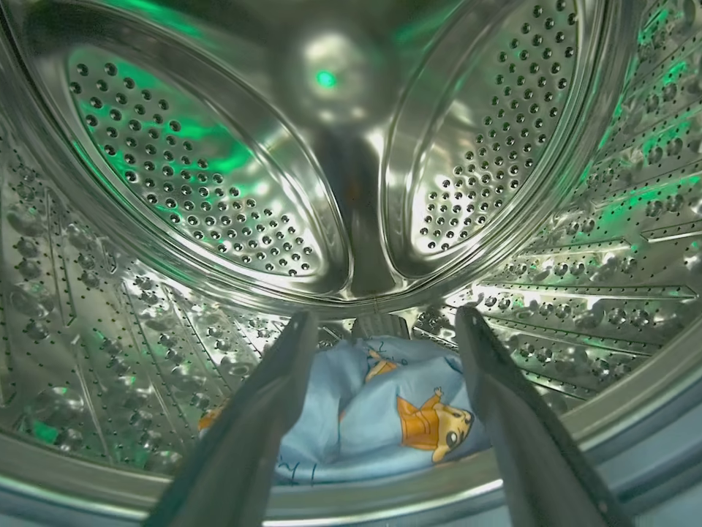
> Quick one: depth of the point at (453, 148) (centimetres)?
33.8
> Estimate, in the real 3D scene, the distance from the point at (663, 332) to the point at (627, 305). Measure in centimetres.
3.7
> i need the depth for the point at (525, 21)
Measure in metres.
0.275
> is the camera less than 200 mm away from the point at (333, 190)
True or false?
False.
